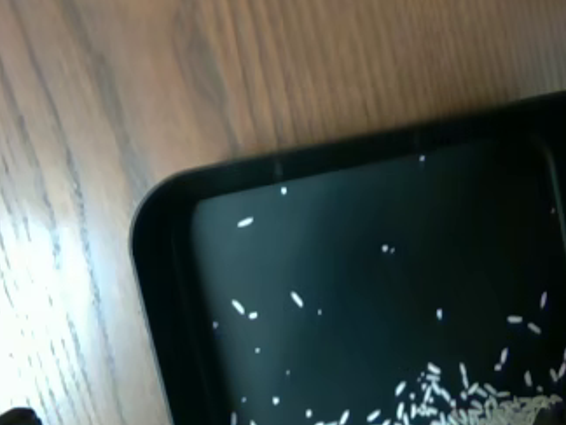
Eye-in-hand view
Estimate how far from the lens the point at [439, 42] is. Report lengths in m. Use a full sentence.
Looking through the camera, the point at [439, 42] is about 0.25 metres away.
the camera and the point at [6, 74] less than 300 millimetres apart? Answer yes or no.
yes
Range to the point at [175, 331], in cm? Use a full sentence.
From the lens, the point at [175, 331] is about 22 centimetres away.
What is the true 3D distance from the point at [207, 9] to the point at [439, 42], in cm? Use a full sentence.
The 3D distance between the point at [207, 9] and the point at [439, 42] comes to 10 centimetres.
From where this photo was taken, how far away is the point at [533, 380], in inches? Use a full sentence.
The distance from the camera to the point at [533, 380] is 10 inches.
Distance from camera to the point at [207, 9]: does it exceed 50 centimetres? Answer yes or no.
no
